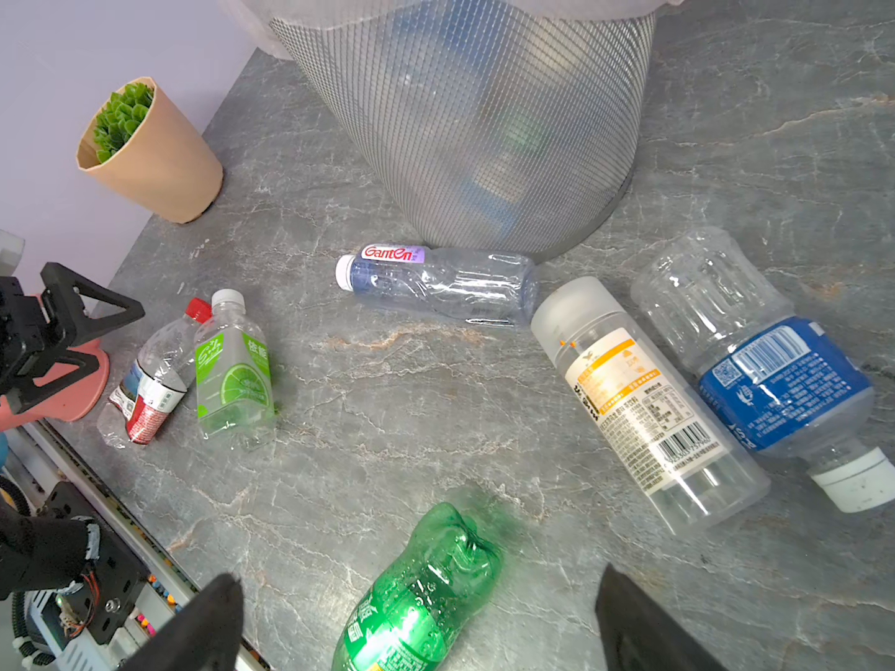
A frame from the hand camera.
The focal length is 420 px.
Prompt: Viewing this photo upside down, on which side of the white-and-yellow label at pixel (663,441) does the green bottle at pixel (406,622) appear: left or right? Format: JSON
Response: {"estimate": "right"}

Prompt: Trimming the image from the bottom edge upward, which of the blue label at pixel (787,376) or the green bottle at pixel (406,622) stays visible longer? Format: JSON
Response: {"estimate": "the blue label"}

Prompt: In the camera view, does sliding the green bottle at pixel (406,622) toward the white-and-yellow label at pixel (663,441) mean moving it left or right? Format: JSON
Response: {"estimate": "right"}

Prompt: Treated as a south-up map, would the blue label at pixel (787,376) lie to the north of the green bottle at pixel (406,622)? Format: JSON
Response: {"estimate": "no"}

